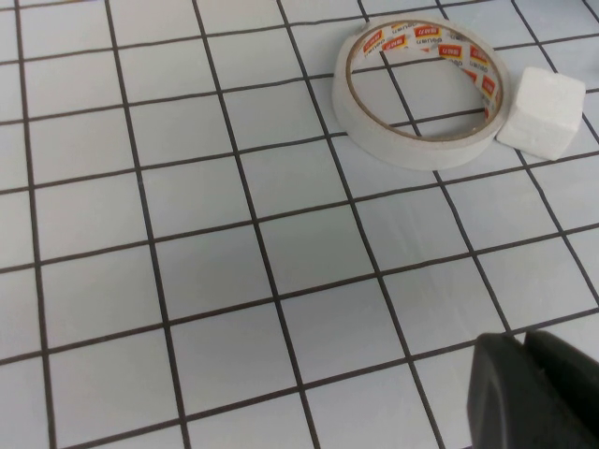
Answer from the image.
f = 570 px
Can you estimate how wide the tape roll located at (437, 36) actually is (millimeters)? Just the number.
102

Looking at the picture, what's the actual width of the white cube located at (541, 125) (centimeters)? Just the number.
3.9

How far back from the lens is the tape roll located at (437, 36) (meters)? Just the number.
0.367

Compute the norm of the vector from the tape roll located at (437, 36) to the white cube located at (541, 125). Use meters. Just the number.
0.092

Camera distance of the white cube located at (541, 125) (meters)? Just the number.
0.324

